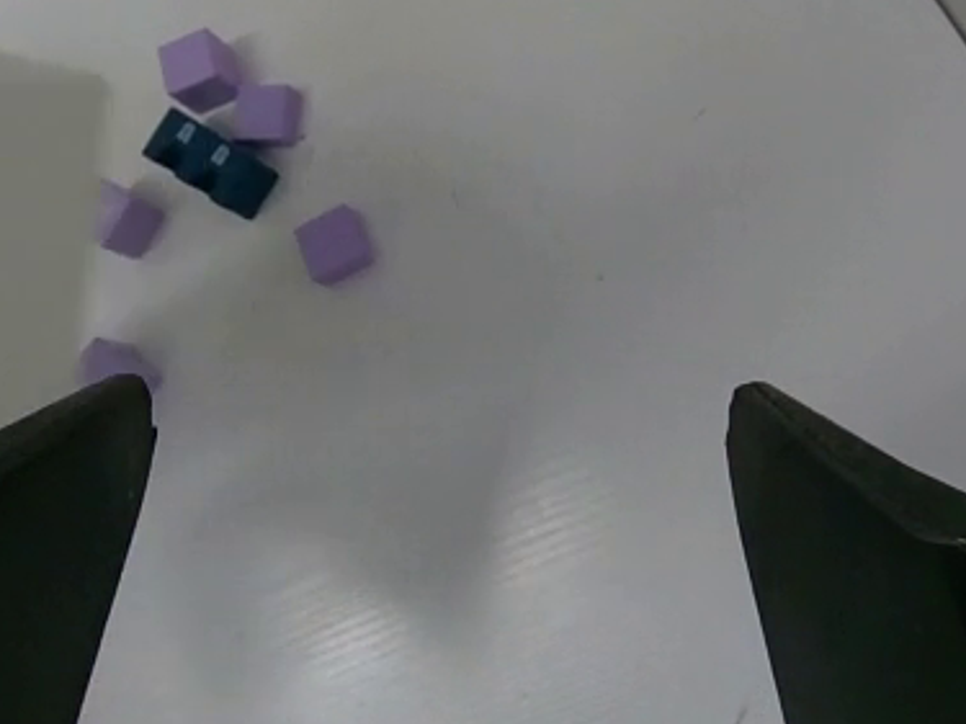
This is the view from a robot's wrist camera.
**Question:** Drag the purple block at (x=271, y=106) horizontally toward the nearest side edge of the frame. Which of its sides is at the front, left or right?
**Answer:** left

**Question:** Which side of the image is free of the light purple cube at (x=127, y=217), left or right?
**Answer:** right

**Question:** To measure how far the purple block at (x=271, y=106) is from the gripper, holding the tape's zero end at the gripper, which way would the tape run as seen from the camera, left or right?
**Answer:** left

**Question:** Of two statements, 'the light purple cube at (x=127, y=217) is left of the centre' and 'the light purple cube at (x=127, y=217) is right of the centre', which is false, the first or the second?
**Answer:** the second

